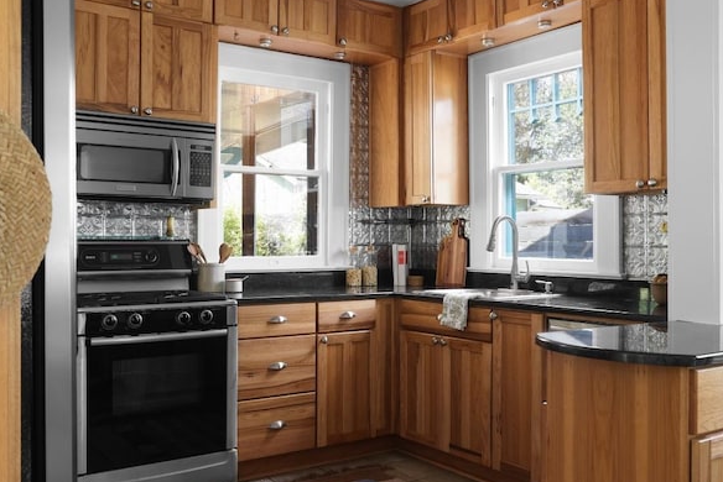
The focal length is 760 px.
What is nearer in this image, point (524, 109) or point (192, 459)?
point (192, 459)

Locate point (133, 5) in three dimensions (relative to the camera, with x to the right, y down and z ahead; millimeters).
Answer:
(-1092, -1127, 3614)

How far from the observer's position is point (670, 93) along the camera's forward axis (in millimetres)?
2729

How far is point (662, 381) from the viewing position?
2.01m

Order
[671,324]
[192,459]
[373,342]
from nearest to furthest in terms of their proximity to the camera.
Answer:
[671,324]
[192,459]
[373,342]

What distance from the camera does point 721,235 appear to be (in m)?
2.60

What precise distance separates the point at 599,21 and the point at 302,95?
1.85 m

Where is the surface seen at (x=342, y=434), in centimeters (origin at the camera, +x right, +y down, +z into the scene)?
(-10, 101, 392)

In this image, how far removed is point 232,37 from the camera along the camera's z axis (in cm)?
410

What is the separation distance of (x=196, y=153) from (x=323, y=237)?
1136 millimetres

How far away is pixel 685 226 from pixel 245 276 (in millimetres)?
2378

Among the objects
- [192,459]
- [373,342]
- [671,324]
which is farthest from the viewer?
[373,342]

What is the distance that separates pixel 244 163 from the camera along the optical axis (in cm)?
435

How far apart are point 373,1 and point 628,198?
186 centimetres

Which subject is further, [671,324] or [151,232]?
[151,232]

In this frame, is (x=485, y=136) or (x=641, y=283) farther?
(x=485, y=136)

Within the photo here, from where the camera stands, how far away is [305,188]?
459cm

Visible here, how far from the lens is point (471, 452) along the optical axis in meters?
3.65

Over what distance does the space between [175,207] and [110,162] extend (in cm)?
51

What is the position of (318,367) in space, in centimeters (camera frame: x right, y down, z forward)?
(-22, 64, 384)

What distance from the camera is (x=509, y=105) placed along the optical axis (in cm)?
438

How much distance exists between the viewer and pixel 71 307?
1.54 meters

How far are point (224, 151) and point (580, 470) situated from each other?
2.76 m
